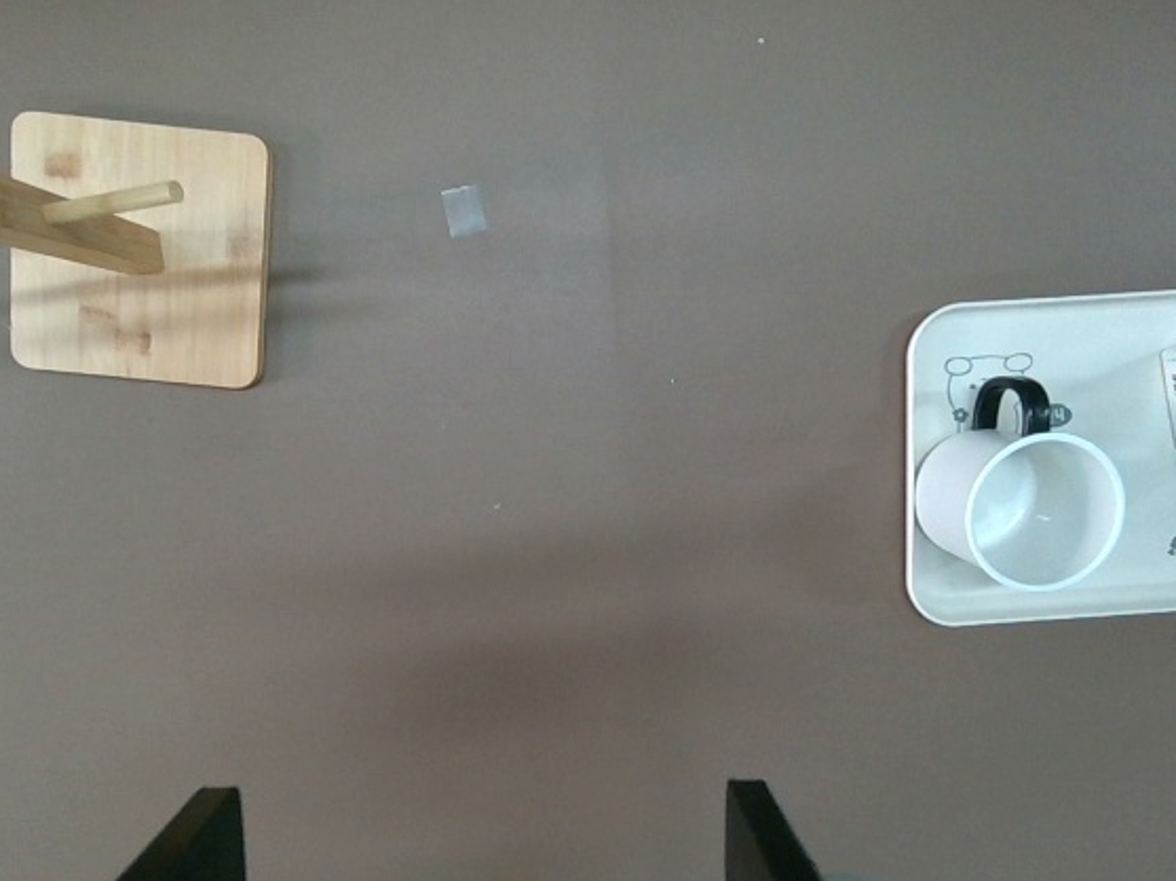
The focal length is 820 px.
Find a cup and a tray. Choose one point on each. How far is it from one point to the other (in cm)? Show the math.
Cup: at (1025, 505), depth ≈ 56.0 cm
Tray: at (1090, 347), depth ≈ 54.3 cm
Offset across the image ≈ 11.2 cm
Depth offset = 56.0 − 54.3 = 1.7 cm
Distance = √(offset across the image² + depth offset²) = √(11.2² + 1.7²) = 11.3 cm
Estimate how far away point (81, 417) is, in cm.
54.0
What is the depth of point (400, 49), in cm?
50.9
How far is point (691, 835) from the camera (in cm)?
59.0
